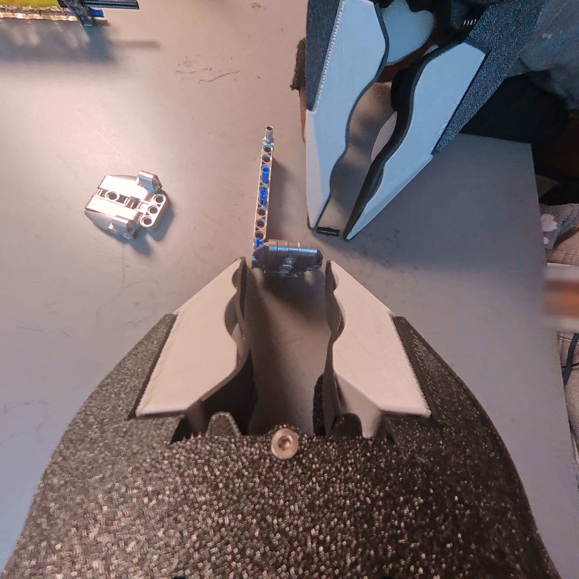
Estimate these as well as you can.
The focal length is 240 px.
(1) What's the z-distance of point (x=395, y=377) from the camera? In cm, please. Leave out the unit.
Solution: 7.1
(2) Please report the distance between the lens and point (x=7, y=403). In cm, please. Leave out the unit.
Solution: 11.5
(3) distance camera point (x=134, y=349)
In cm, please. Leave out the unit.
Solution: 7.9
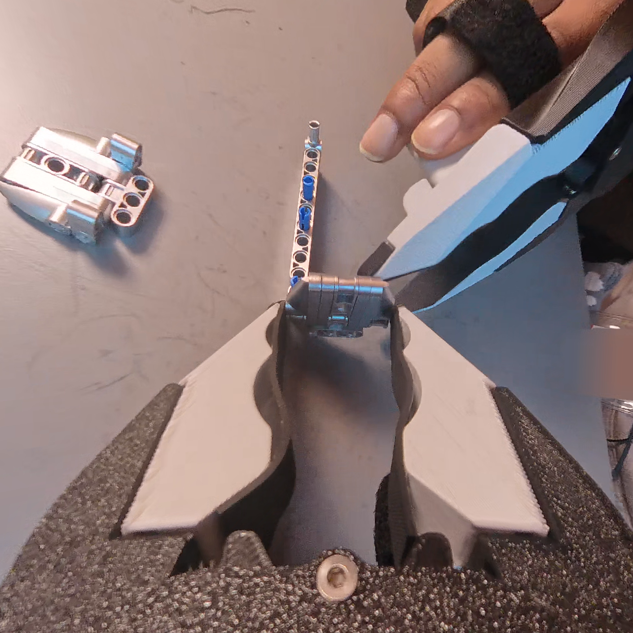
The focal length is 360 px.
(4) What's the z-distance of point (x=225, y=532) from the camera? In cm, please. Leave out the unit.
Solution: 6.2
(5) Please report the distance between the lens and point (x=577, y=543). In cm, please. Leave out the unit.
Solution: 5.3
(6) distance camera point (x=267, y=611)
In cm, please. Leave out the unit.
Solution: 4.5
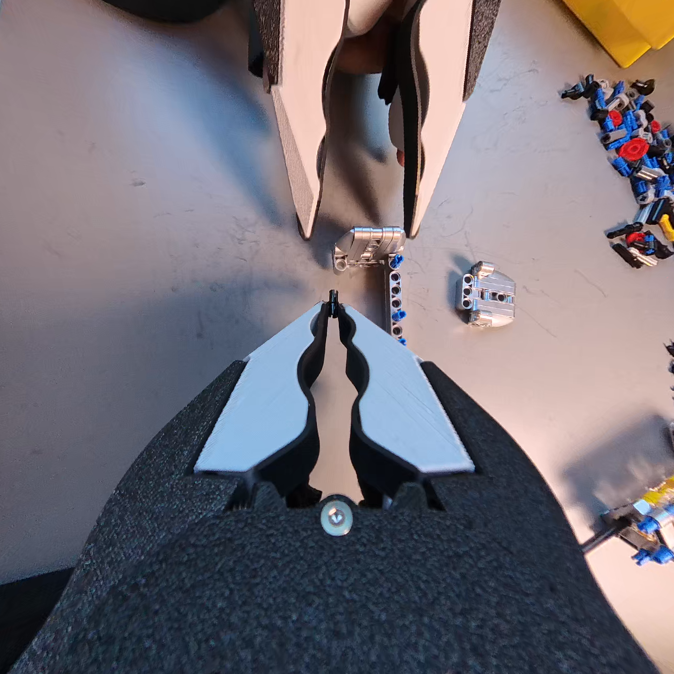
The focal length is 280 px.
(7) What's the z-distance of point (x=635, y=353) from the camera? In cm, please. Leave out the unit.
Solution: 20.1
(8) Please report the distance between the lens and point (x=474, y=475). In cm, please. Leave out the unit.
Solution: 6.4
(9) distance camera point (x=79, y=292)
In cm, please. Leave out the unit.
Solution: 15.6
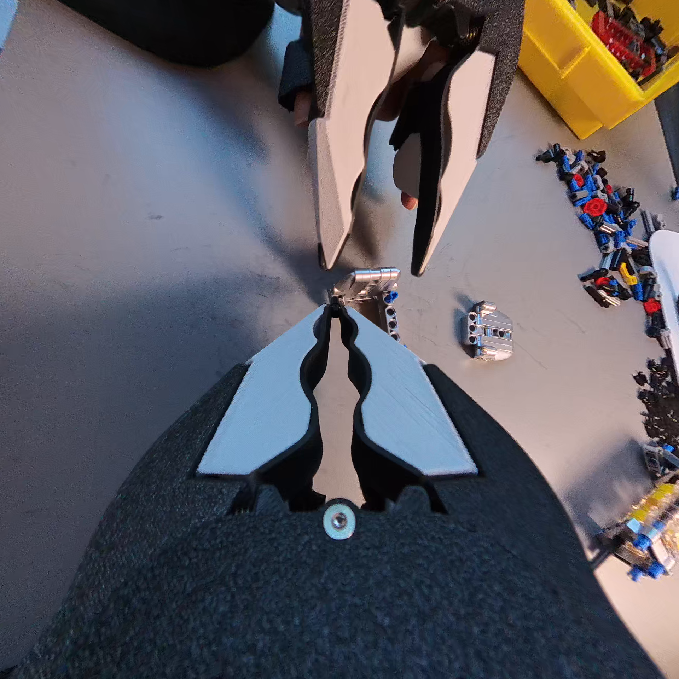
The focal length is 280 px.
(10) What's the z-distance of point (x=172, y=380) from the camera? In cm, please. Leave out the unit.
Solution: 15.2
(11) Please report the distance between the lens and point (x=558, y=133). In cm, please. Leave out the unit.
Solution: 27.7
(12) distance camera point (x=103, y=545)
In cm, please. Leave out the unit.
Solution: 5.2
